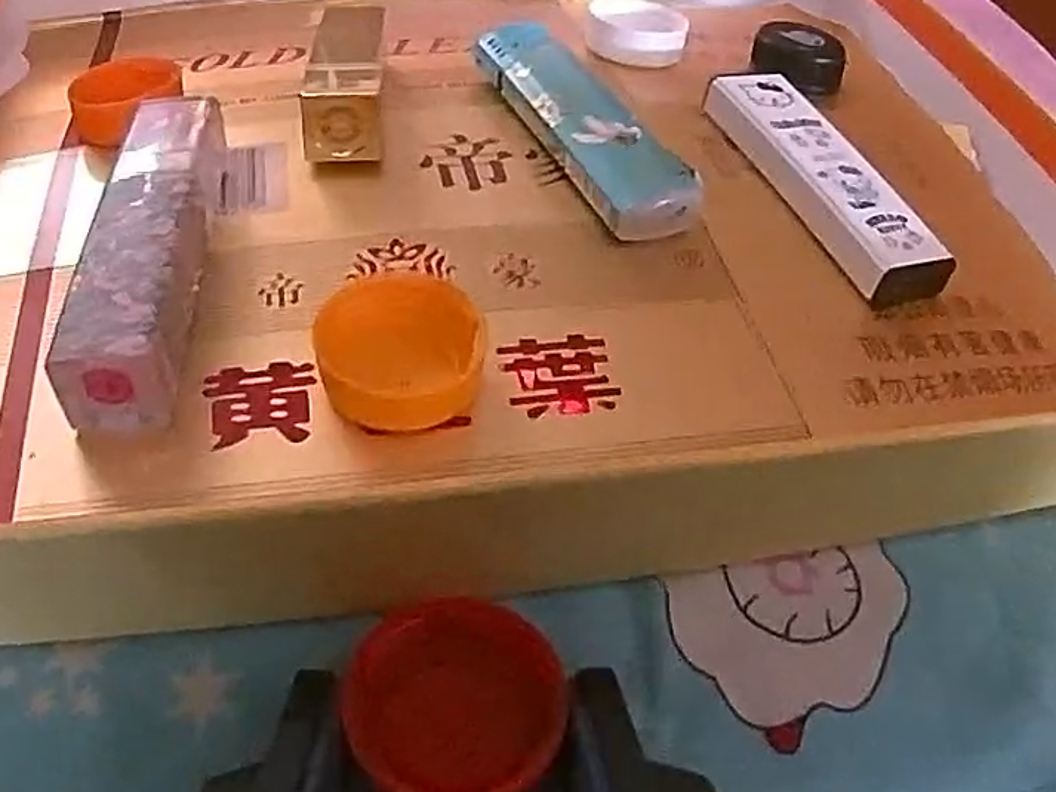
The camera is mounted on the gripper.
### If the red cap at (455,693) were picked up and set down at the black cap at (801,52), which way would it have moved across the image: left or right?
Right.

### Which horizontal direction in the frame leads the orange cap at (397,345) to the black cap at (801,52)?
Right.

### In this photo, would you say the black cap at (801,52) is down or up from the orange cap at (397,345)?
Up.

